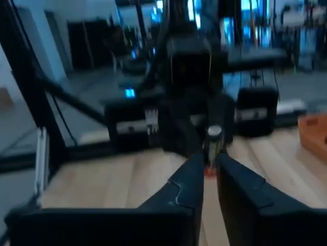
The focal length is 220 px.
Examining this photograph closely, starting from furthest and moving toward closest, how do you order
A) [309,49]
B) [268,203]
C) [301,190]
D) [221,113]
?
[309,49] → [301,190] → [221,113] → [268,203]

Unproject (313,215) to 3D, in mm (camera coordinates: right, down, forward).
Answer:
(25, 15, 34)

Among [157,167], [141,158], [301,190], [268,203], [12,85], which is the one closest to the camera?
[268,203]

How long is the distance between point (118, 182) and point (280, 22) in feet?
16.54

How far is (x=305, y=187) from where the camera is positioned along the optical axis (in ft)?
1.25

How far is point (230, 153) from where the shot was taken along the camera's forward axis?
1.708 ft

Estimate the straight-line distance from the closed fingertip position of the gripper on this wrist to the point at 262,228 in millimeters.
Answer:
54

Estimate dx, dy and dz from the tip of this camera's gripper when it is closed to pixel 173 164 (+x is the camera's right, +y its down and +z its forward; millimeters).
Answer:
(2, 78, 417)

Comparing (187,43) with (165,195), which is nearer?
(165,195)

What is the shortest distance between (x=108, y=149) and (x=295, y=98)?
3067mm

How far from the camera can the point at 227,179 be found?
0.08 metres

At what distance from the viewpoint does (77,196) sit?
0.48 metres

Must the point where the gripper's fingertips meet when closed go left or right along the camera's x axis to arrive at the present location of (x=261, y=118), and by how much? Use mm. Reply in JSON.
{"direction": "right", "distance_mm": 93}

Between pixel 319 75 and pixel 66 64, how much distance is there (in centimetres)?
560.7

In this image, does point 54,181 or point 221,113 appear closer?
point 221,113

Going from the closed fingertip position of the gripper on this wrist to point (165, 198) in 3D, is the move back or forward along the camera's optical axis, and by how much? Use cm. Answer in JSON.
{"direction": "back", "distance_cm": 4.4}

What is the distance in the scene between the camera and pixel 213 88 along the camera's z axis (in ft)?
0.81

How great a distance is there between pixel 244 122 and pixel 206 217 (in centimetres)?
19.4

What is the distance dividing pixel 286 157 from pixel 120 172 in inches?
15.12

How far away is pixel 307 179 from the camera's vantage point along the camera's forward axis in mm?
396

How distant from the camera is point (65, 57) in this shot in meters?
5.73

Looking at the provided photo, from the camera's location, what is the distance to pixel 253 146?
1.749ft

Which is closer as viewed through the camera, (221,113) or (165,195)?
(165,195)

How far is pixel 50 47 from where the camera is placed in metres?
5.55

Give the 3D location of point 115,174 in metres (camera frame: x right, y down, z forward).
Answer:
(-0.110, 0.120, 0.530)

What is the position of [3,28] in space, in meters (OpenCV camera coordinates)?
(-0.324, -0.193, 0.488)

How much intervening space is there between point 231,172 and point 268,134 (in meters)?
0.20
